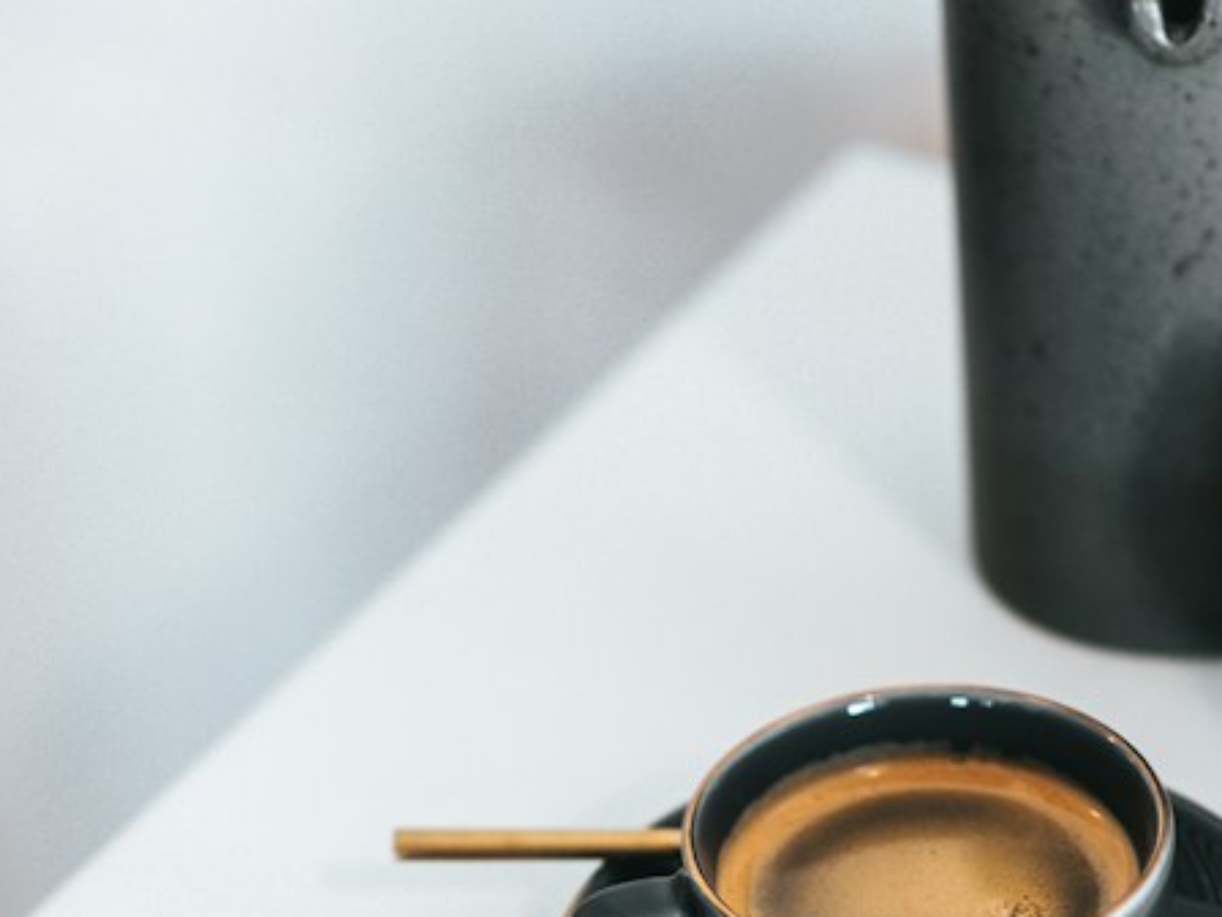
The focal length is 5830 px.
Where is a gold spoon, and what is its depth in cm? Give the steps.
Location: (534, 842)
Edge pixels: (393, 842), (681, 842)
Span in the image = 681 - 393 = 288 px
True span ~ 4.7 cm
Distance = focal length * true span / span in the image = 5830 * 4.7 / 288 = 95.1 cm
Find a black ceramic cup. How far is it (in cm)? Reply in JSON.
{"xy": [1174, 172], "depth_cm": 97.9}
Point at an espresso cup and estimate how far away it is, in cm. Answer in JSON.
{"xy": [904, 902], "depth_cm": 93.1}
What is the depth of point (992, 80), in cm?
98.7
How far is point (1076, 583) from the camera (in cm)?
103.2
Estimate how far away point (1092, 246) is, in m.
0.99
